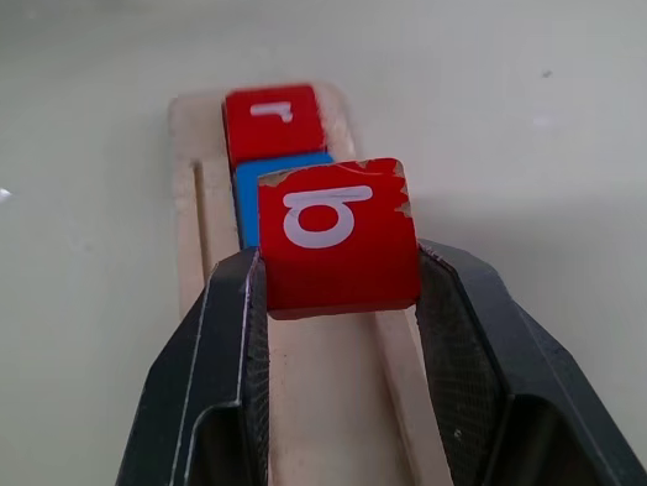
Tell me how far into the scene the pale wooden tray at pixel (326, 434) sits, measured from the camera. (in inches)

4.7in or so.

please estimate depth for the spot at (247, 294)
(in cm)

Roughly 7.6cm.

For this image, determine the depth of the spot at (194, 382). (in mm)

I'd say 61mm.

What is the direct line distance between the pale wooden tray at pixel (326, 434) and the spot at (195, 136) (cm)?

roughly 10.6cm

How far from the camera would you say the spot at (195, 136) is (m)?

Approximately 0.166m.

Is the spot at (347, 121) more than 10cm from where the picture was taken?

yes

